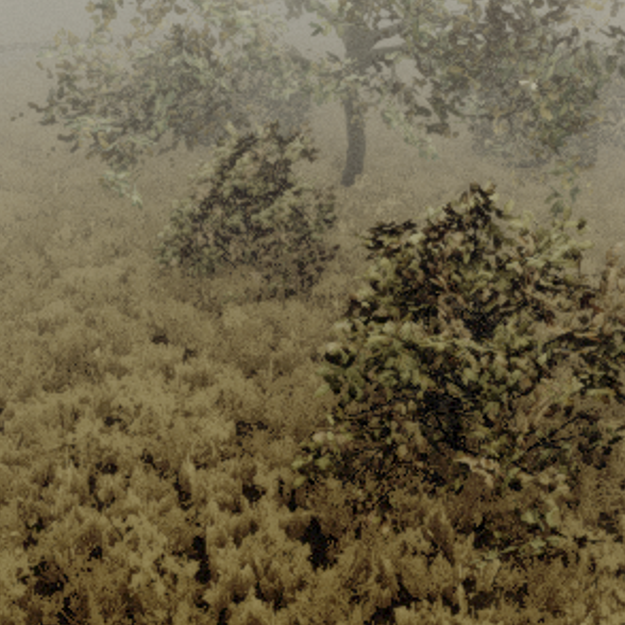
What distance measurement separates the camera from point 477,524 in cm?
669

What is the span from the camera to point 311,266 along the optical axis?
10.8 m

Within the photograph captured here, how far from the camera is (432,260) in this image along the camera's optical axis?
21.0 feet

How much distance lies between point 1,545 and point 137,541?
1.18m

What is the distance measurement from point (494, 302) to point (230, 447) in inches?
123

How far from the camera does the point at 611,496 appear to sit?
7.08 metres

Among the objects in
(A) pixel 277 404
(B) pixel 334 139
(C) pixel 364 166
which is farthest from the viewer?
(B) pixel 334 139

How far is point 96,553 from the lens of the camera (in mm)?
6761

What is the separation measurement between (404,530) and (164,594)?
2229 millimetres

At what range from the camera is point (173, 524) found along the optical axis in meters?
6.53

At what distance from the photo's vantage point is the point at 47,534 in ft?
20.3

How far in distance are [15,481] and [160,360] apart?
2.85 metres

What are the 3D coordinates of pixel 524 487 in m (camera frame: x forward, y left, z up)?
(5.59, -1.66, -1.32)

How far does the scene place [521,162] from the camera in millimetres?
17463

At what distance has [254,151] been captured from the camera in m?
10.3

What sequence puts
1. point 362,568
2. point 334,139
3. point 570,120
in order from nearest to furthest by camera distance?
point 362,568 < point 570,120 < point 334,139

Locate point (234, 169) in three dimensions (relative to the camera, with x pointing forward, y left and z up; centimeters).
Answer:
(1002, 116, 220)

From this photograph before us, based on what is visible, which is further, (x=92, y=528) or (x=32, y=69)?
(x=32, y=69)

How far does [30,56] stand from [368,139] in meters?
22.0

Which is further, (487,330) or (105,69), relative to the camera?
(105,69)

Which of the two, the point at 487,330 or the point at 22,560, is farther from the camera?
the point at 487,330

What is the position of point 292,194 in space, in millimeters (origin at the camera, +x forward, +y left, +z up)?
(10352, 305, 1872)
